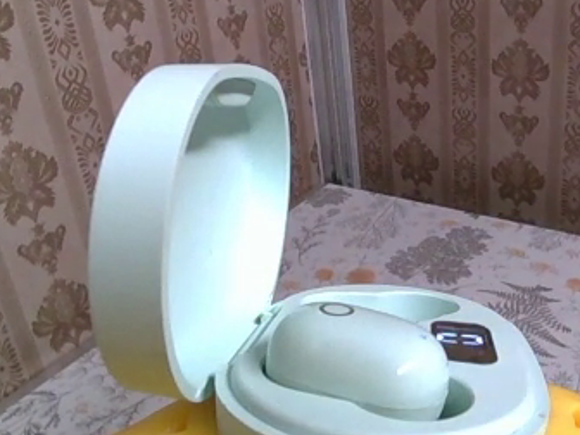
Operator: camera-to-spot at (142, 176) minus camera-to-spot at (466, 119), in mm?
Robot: -730 mm
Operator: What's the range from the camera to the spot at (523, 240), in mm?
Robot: 708 mm
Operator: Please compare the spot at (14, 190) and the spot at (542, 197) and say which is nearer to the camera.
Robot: the spot at (14, 190)
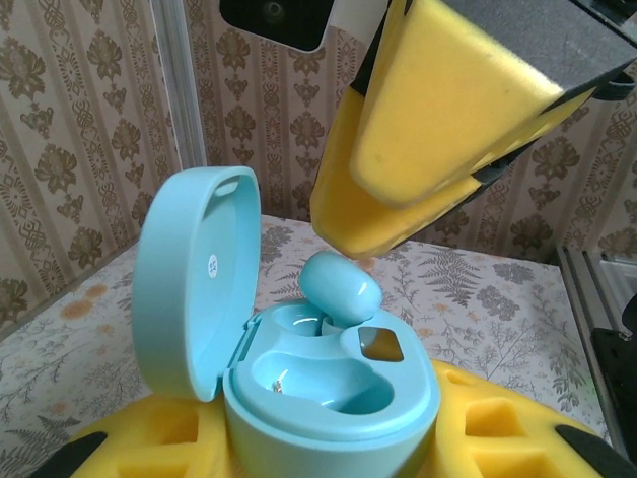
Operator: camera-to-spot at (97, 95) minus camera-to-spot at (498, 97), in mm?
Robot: 545 mm
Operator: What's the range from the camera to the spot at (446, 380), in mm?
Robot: 81 mm
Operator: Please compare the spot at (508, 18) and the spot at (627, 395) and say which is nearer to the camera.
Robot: the spot at (508, 18)
